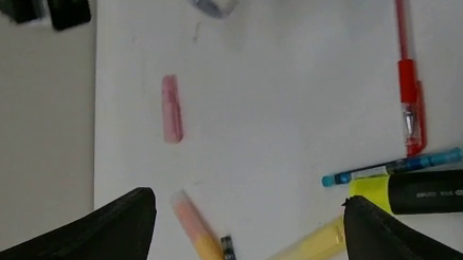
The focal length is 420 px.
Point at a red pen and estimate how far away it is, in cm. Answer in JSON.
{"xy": [410, 85], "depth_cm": 28.1}
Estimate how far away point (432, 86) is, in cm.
27.5
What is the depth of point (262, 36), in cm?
39.7
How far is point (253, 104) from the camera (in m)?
0.405
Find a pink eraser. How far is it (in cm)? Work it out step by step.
Location: (173, 129)
Edges: (170, 75), (173, 142)
Span in pixels = sqrt((173 - 170)^2 + (142 - 75)^2) = 67 px
True span ≈ 8.6 cm
Depth = focal length * true span / span in pixels = 420 * 8.6 / 67 = 53.9 cm
